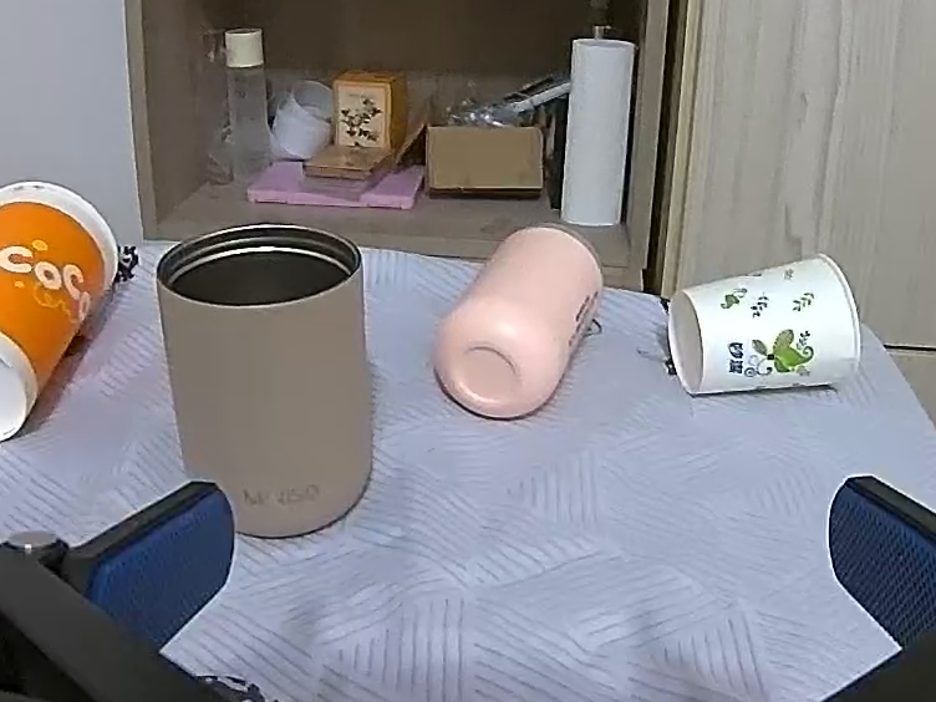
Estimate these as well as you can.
Operator: To set a block down between the orange paper cup at pixel x=37, y=263 and the taupe cup at pixel x=279, y=437 in the image, which side of the taupe cup at pixel x=279, y=437 should it go on, left or right?
Robot: left
Operator: Which is horizontally closer to the right edge of the image, the orange paper cup at pixel x=37, y=263 or the taupe cup at pixel x=279, y=437?
Robot: the taupe cup
Operator: Seen from the reverse side of a transparent slide of this photo, which side of the soft pink cylindrical bottle at pixel x=508, y=341 is the small white paper cup at pixel x=784, y=324 on: left or right?
Robot: left
Operator: If someone pokes the left side of the small white paper cup at pixel x=784, y=324 from the camera's perspective, does it slide closer or farther with respect to the soft pink cylindrical bottle at pixel x=508, y=341?
Robot: farther
